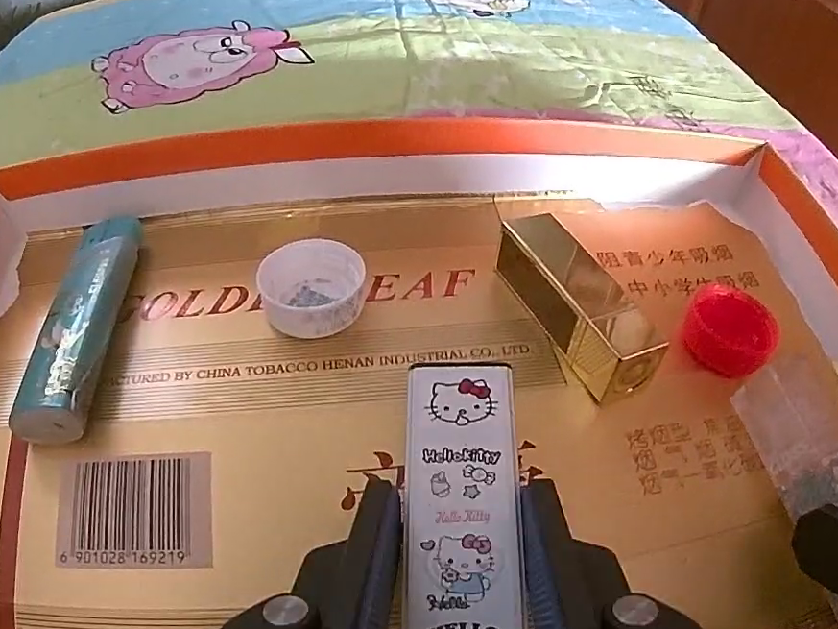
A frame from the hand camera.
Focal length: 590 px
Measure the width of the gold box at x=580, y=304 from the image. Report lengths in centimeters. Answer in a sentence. To fit around the gold box at x=580, y=304, the fingers should spread 2.4 cm.
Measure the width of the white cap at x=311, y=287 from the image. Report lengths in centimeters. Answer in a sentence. To fit around the white cap at x=311, y=287, the fingers should spread 3.0 cm.
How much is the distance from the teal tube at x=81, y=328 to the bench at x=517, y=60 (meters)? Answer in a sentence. Measured in 3D, the distance from the teal tube at x=81, y=328 to the bench at x=517, y=60 is 0.259 m.
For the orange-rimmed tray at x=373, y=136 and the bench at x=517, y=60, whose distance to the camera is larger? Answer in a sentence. Of the orange-rimmed tray at x=373, y=136 and the bench at x=517, y=60, the camera is farther from the bench.
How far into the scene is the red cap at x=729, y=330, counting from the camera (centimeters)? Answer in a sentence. The red cap at x=729, y=330 appears at a camera distance of 17.0 cm.
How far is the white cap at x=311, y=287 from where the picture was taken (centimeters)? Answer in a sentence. The white cap at x=311, y=287 has a depth from the camera of 15.8 cm.
